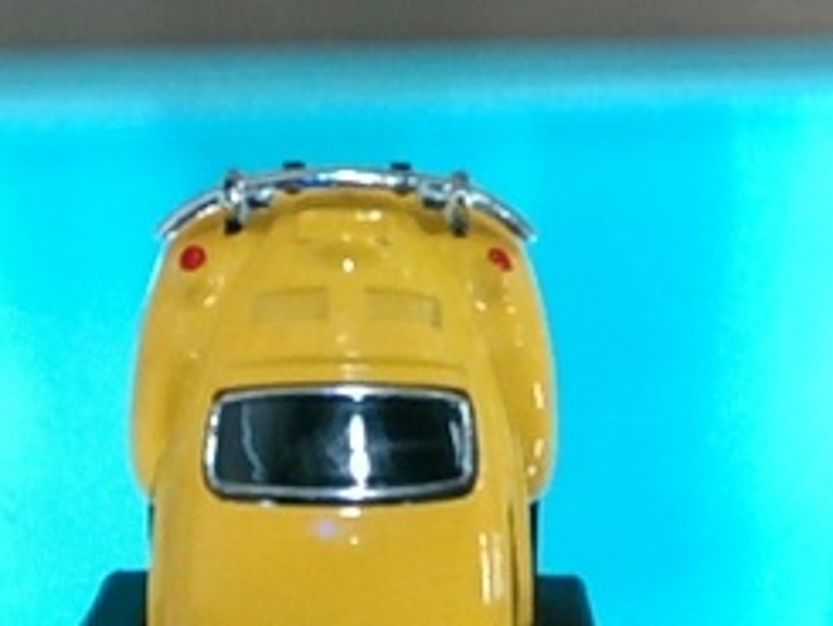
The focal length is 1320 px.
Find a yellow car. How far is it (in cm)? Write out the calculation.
Location: (341, 495)
Endpoints: (154, 559), (532, 559)
Apparent size = 532 - 154 = 378 px
True size ≈ 3.9 cm
Depth = focal length * true size / apparent size = 1320 * 3.9 / 378 = 13.6 cm
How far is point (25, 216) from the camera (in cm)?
31.5
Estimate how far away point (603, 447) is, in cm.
37.9
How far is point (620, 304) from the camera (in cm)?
37.0
